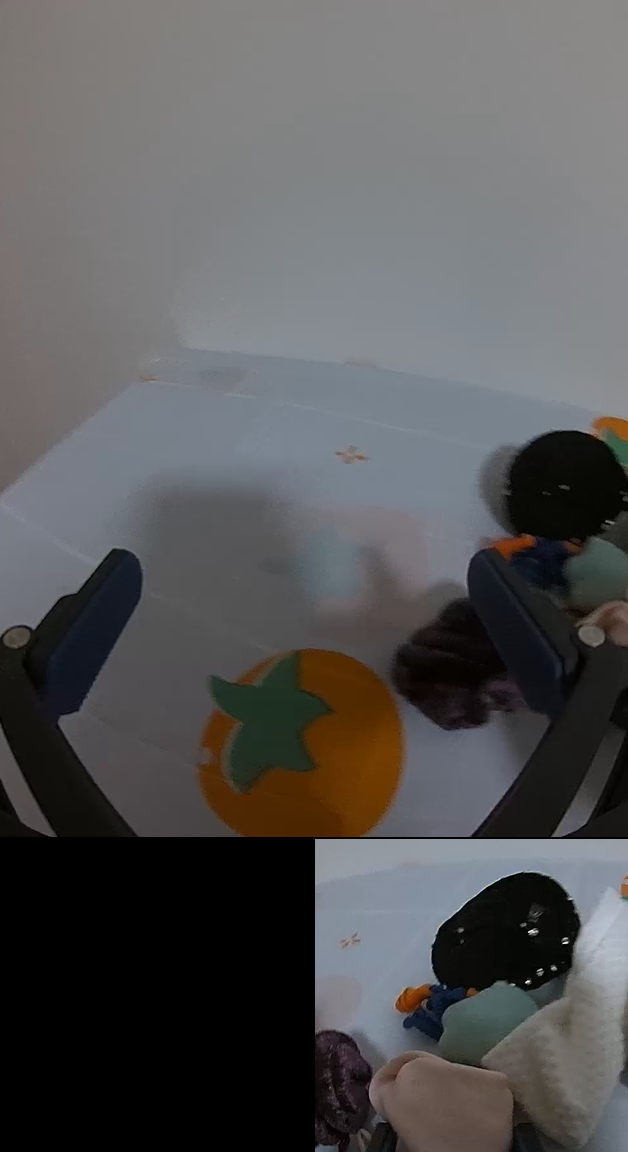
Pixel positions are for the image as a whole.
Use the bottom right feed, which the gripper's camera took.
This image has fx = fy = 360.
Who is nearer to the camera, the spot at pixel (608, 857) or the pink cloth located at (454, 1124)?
the pink cloth located at (454, 1124)

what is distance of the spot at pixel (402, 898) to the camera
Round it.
24 centimetres

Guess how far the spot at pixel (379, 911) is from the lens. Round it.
24 centimetres

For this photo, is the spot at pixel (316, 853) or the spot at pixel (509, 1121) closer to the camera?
the spot at pixel (509, 1121)

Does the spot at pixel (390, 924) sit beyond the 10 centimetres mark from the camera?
yes

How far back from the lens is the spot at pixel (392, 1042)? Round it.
14 centimetres

